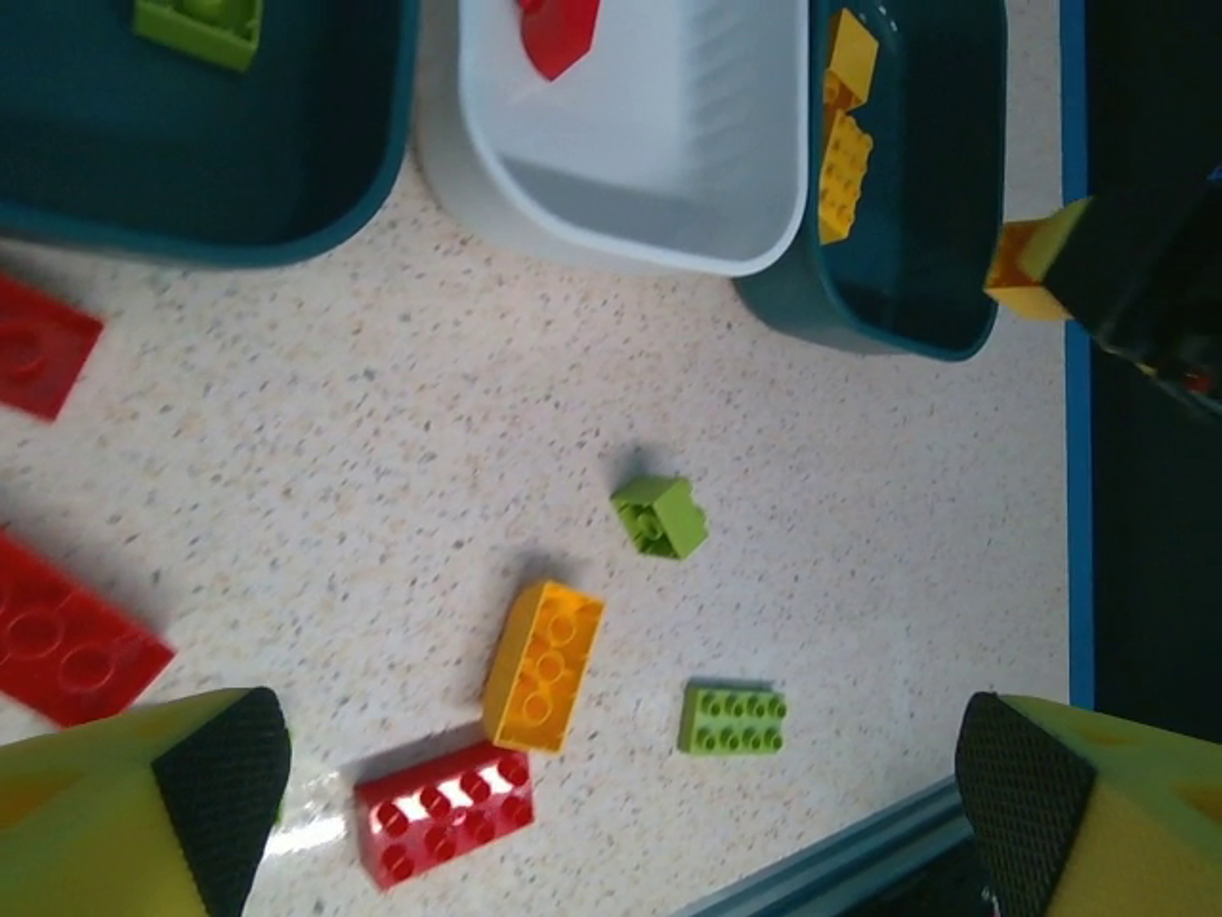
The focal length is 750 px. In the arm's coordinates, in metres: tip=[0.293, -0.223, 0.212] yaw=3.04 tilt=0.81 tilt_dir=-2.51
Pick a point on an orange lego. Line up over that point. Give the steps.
Orange lego: pixel (545, 663)
Going straight down, the gripper lands at: (261, 573)
Offset right in the image ≈ 0.102 m
Offset up in the image ≈ -0.040 m
Image right, in the arm's axes = (cos(yaw), sin(yaw)) = (cos(3.04), sin(3.04)) = (-0.995, 0.101)
Image up, in the arm's axes = (-sin(yaw), cos(yaw)) = (-0.101, -0.995)
Move = offset right × image right + offset up × image up = 0.102 × (-0.995, 0.101) + (-0.040) × (-0.101, -0.995) = (-0.097, 0.050) m
New position = tip + move = (0.293, -0.223) + (-0.097, 0.050) = (0.196, -0.173) m
Distance to move = √((-0.097)² + 0.050²) = 0.109 m
Lined up already (within 0.02 m)? 0.109 ≥ 0.02, so no
